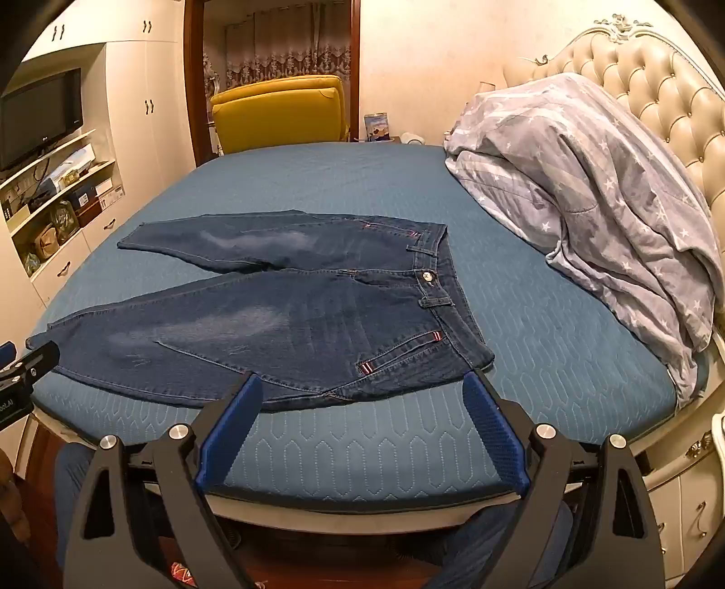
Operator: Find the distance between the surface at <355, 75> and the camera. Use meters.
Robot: It's about 1.832 meters away.
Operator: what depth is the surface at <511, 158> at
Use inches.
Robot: Approximately 25.3 inches.
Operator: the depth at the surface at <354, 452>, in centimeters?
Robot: Looks like 28.1 centimeters.
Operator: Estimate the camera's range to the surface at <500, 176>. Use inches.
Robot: About 28.2 inches.
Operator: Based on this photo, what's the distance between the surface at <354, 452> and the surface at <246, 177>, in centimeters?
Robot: The distance is about 115.0 centimeters.
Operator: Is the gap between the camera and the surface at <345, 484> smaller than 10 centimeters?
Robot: nope
